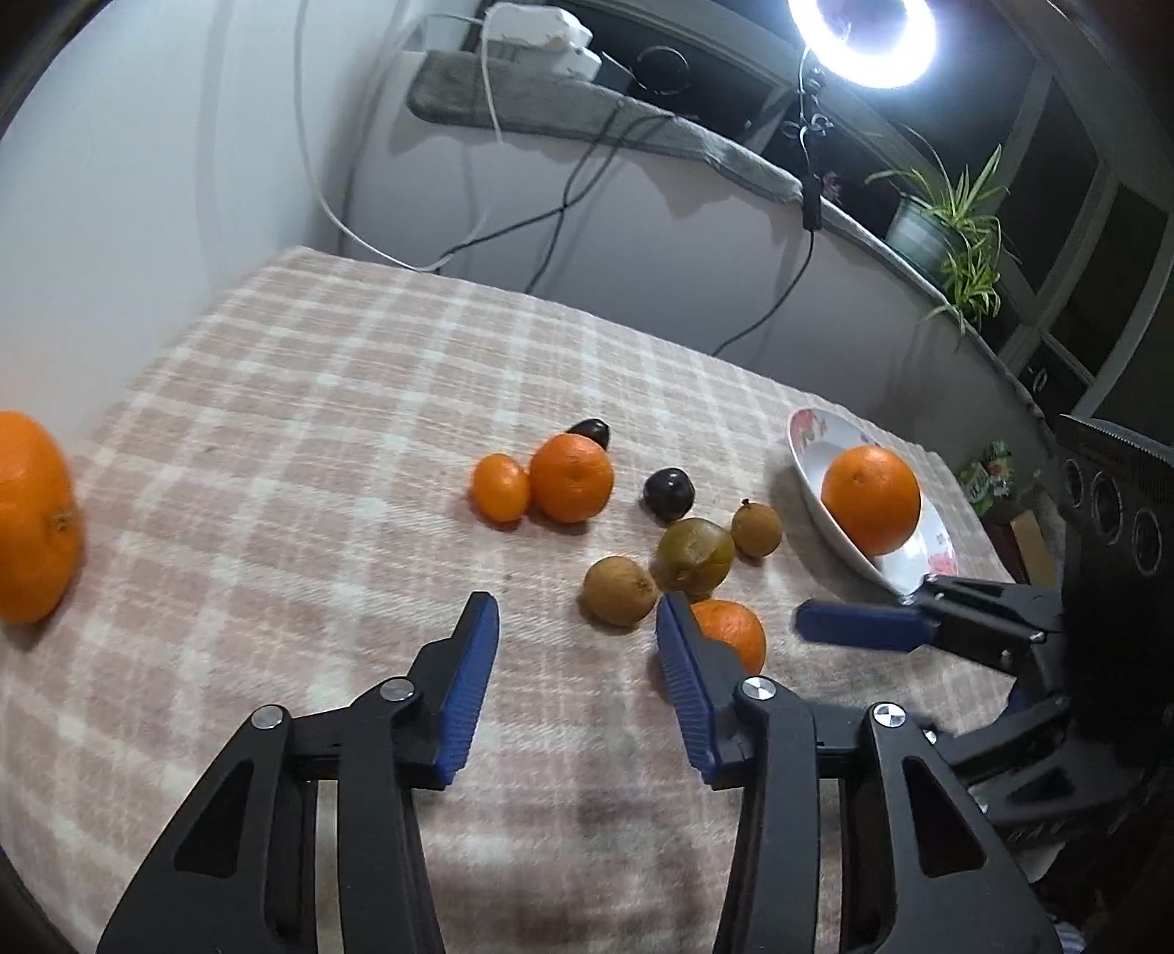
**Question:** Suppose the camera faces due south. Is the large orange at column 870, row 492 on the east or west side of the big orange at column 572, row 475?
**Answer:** West.

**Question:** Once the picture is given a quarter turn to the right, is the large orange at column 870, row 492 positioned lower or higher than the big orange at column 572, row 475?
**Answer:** Lower.

